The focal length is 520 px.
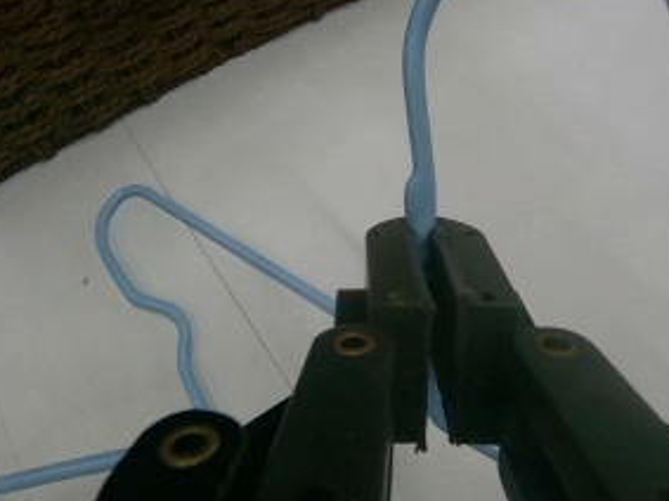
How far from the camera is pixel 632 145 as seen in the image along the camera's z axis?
0.733 feet

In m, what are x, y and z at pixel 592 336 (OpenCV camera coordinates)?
(0.097, 0.033, 0.188)

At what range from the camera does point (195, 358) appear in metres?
0.200

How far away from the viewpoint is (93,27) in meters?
0.218

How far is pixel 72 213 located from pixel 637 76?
27.4 centimetres

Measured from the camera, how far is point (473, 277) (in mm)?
83

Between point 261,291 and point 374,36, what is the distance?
15.1cm

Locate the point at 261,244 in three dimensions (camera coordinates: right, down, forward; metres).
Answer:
(-0.030, -0.003, 0.219)

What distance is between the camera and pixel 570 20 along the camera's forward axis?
0.261 meters

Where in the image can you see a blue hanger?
(421, 109)

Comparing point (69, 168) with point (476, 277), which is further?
point (69, 168)

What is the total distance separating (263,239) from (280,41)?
0.118 meters

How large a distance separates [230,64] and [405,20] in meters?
0.096

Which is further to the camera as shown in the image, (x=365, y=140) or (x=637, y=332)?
(x=365, y=140)

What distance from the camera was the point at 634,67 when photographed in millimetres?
244

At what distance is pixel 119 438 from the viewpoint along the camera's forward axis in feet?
0.622

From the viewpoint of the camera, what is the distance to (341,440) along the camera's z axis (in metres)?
0.054

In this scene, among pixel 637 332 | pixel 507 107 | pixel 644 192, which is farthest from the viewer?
pixel 507 107
